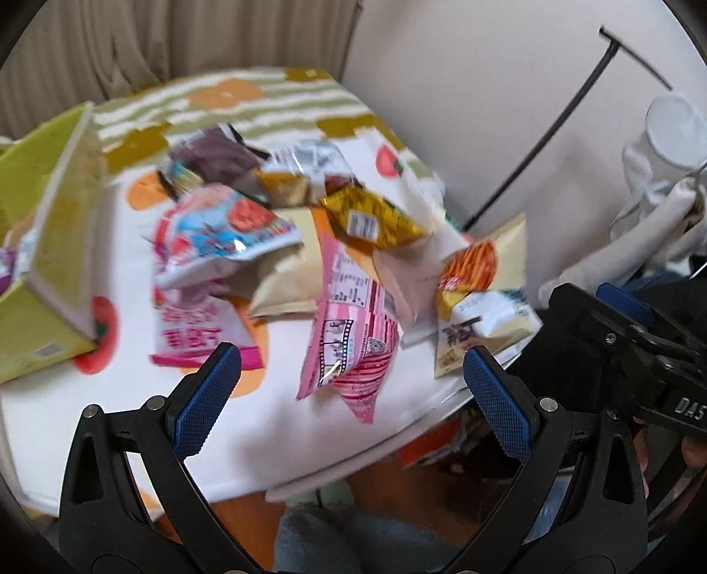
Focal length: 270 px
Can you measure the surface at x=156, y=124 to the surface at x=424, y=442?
Approx. 114.7 cm.
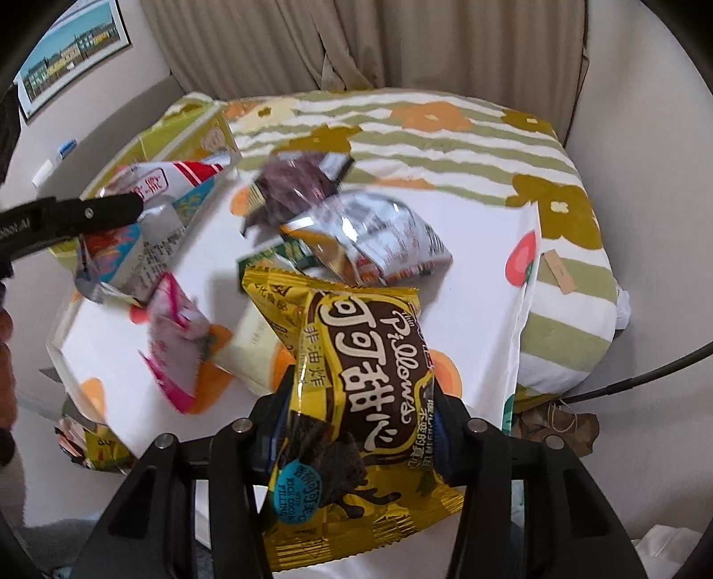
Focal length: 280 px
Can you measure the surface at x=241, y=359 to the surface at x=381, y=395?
Approx. 13.9 cm.
